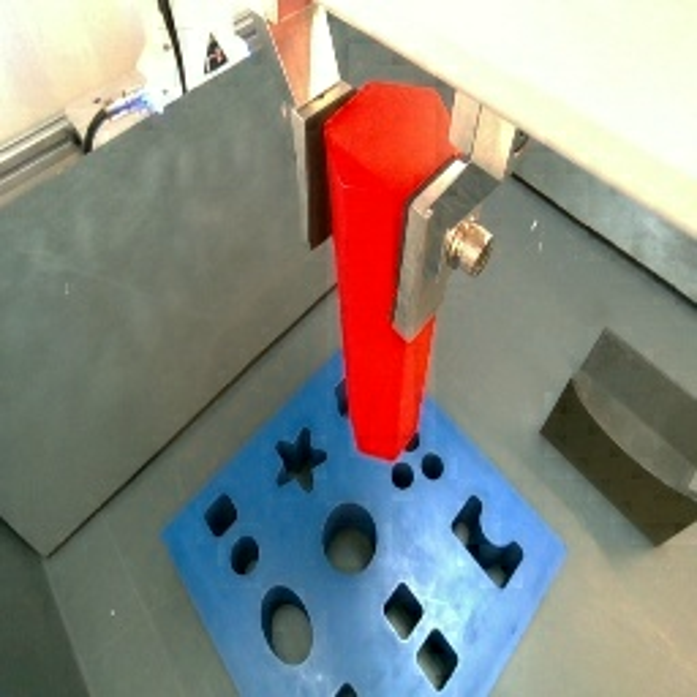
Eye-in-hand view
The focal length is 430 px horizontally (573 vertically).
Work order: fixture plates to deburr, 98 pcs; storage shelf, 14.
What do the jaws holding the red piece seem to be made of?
Silvery metal
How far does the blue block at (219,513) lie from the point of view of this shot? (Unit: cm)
36.1 centimetres.
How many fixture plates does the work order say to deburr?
The work order says to deburr 98 pieces.
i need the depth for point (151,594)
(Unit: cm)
36.7 centimetres.
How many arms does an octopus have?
Eight arms
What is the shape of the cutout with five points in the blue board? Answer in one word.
Star
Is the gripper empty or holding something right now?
Holding something
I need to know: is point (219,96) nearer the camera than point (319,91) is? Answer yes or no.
No.
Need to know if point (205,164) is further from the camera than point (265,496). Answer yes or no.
Yes.
